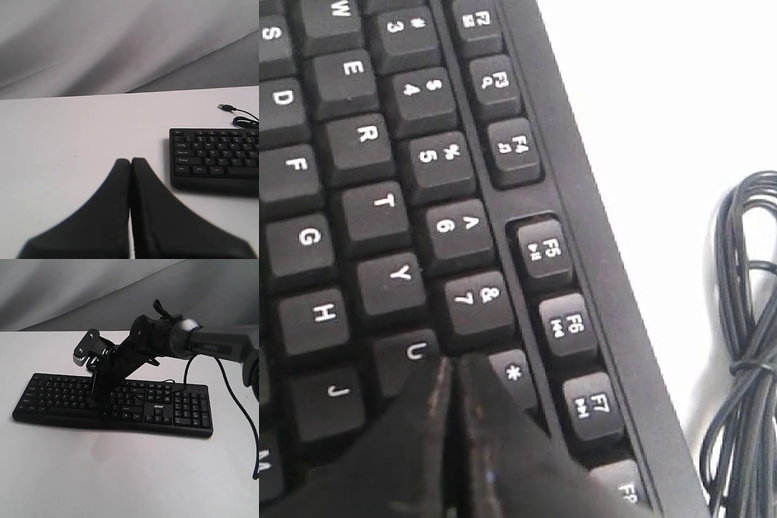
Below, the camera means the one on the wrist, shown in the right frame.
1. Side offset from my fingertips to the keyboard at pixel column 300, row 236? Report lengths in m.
0.036 meters to the left
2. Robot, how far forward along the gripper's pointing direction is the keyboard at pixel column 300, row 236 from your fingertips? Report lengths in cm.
3.6 centimeters
